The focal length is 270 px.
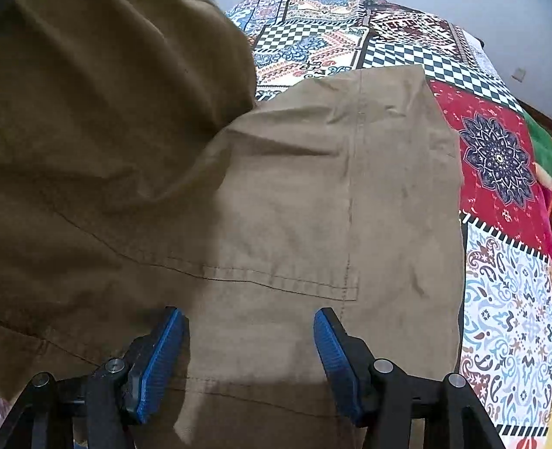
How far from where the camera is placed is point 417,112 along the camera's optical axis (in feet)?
0.617

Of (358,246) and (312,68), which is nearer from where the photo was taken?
(358,246)

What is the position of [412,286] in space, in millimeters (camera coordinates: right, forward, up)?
(78, 134, -33)

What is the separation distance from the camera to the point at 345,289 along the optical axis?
13.2 centimetres

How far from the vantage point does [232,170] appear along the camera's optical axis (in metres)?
0.162

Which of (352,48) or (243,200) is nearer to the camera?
(243,200)

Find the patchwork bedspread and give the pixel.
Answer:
(509, 274)

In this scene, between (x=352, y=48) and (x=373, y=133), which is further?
(x=352, y=48)

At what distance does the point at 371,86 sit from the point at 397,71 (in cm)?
4.5

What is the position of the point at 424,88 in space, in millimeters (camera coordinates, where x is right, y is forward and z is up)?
(139, 196, 127)

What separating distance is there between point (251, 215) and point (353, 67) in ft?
0.794

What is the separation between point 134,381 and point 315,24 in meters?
0.621

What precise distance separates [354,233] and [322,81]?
15.7cm

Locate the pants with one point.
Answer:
(297, 204)

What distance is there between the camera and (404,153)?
0.181 metres

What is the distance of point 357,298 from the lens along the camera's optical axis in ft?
0.426

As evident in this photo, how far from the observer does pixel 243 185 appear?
15.8 cm

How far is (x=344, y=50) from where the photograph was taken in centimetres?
29.0

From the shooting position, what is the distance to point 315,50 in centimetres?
30.3
